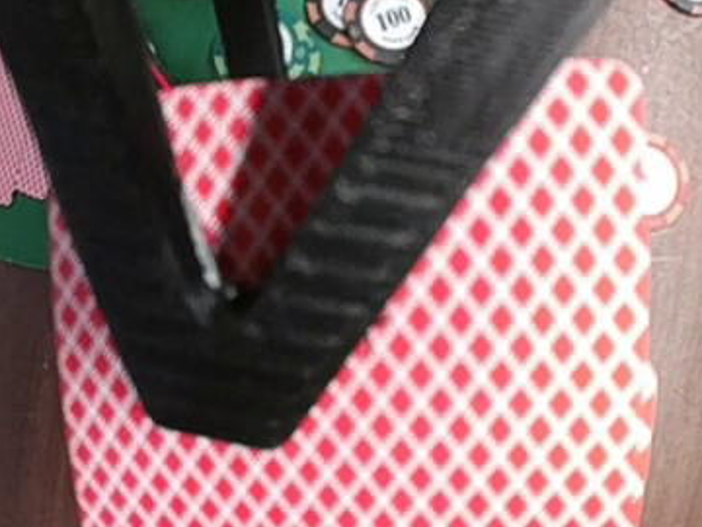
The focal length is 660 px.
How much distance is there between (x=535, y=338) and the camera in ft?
0.19

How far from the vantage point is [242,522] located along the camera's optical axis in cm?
6.5

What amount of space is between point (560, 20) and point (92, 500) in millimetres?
68

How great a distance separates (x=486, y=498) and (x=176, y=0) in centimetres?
26.3

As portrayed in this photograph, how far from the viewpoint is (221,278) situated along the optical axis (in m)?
0.06

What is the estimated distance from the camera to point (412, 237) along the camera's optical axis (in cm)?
5.1

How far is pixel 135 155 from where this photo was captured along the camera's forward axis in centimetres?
5.1

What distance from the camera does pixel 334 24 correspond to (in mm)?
259

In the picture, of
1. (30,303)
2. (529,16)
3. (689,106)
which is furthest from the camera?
(30,303)

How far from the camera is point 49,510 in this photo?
0.28 meters

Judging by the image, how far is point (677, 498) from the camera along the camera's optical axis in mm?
266

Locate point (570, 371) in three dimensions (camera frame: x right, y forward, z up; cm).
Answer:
(2.0, 5.7, -1.0)

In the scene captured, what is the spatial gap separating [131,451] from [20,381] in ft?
0.84

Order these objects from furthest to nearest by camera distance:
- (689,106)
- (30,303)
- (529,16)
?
1. (30,303)
2. (689,106)
3. (529,16)

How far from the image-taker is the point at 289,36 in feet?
0.85

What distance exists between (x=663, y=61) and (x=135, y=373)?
27.2cm

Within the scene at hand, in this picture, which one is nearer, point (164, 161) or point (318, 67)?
point (164, 161)

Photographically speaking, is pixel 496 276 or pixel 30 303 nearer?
pixel 496 276

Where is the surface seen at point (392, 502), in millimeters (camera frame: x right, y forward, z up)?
(4, 62, -24)

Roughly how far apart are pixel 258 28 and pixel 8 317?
22.9 cm

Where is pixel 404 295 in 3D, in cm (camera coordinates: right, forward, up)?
(0.5, 5.9, -0.3)

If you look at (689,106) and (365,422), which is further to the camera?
(689,106)

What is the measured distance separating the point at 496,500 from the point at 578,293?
0.02 metres
